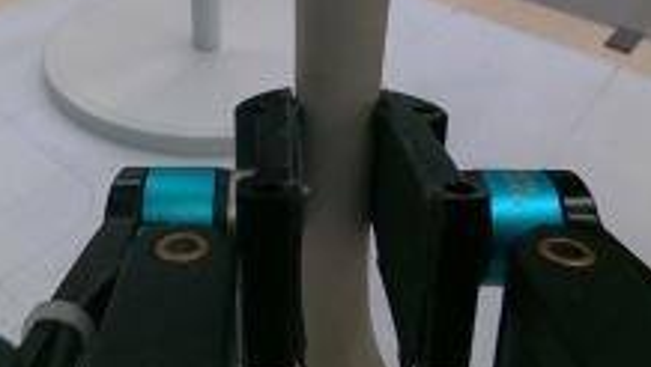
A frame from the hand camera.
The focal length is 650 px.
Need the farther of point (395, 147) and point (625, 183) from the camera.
point (625, 183)

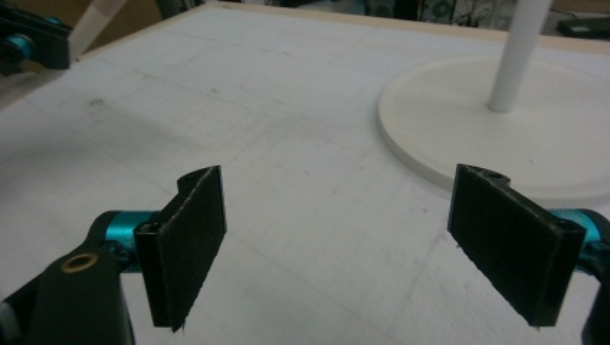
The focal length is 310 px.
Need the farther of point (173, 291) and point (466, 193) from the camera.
point (466, 193)

